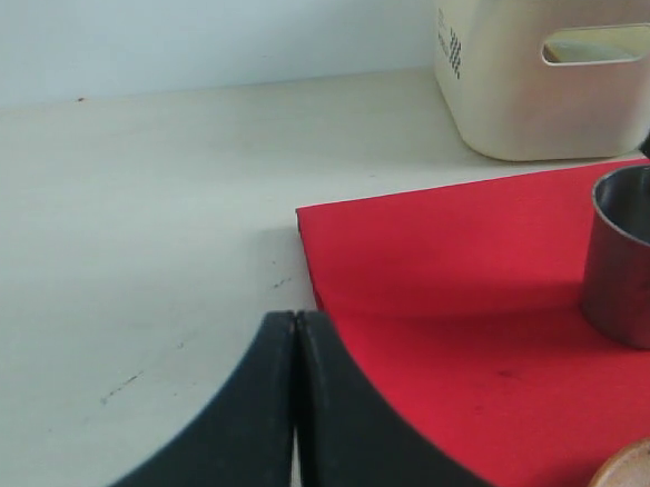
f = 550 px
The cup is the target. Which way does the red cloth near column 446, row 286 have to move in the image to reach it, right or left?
Right.
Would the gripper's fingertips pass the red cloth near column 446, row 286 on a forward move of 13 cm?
No.
